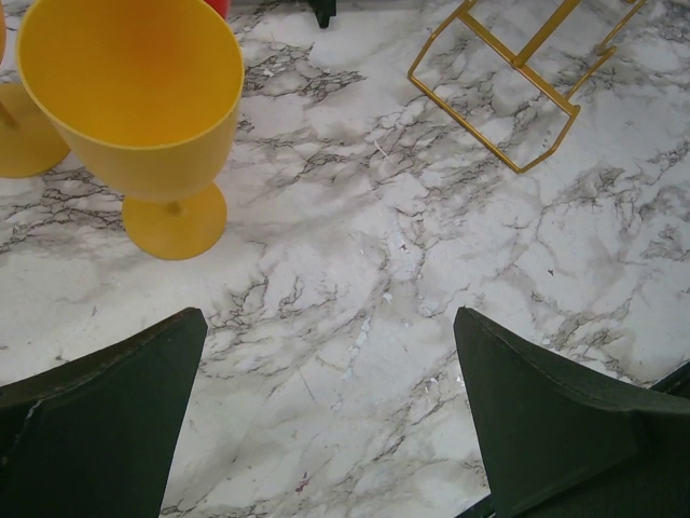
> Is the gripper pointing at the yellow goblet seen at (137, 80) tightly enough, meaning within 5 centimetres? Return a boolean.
false
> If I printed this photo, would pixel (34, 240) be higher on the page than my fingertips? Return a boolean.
true
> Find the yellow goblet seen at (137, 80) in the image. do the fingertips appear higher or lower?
lower
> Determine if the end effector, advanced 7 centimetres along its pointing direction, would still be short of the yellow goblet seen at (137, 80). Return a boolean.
true
